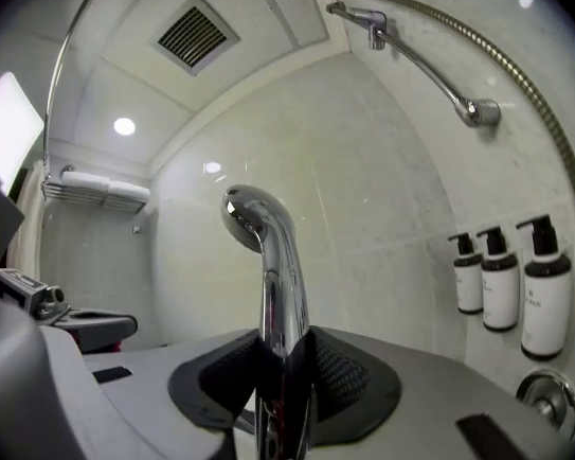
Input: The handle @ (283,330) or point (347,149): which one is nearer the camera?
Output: The handle @ (283,330).
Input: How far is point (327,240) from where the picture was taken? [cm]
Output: 42.8 centimetres.
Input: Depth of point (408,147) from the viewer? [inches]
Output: 14.2 inches.
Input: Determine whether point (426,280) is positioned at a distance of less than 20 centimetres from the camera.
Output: No.
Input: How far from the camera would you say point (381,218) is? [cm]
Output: 37.7 centimetres.
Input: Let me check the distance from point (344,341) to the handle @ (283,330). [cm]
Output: 3.5 centimetres.
